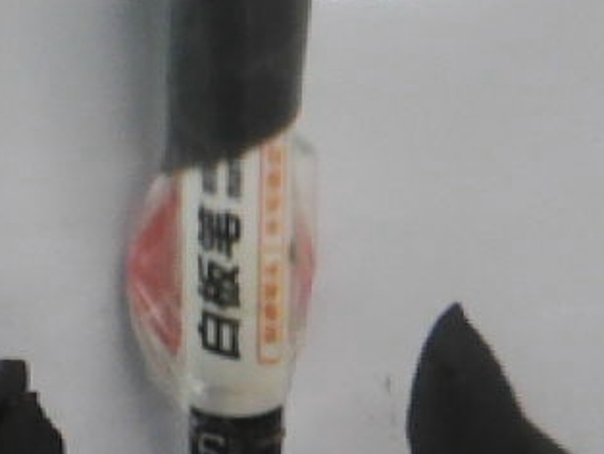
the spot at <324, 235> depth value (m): 0.15
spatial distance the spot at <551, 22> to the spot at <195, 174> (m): 0.07
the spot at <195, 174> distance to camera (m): 0.13
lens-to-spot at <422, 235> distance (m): 0.16
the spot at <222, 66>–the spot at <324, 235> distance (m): 0.04
